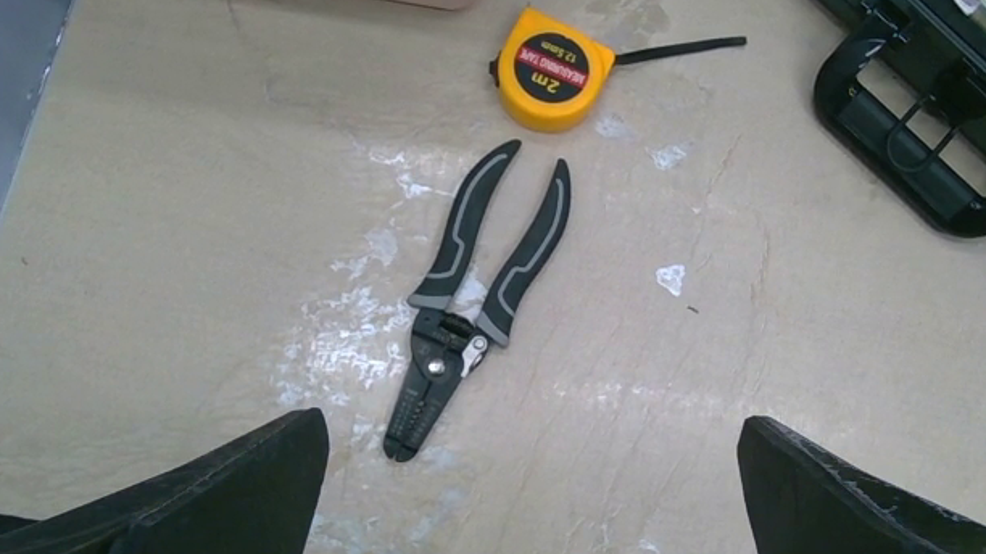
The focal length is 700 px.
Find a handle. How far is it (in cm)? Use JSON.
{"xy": [521, 268], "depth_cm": 36.1}
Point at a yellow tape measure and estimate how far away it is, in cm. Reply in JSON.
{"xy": [550, 70], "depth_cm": 36.9}
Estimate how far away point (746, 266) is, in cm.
38.9
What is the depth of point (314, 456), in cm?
14.0
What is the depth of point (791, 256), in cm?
39.4
